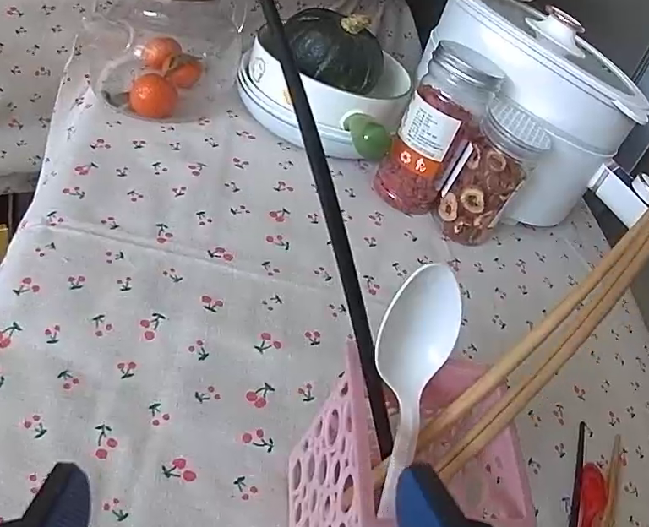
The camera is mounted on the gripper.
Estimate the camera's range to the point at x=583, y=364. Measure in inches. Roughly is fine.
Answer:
Roughly 16in.
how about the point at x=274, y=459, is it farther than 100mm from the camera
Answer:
Yes.
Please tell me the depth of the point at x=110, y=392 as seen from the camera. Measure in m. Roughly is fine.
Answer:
The camera is 0.25m from the point at x=110, y=392.
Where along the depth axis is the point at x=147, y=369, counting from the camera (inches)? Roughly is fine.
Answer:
Roughly 11in.
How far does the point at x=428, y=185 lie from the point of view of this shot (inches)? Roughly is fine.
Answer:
Close to 17in.
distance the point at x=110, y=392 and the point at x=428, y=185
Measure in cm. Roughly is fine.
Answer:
About 30cm apart.
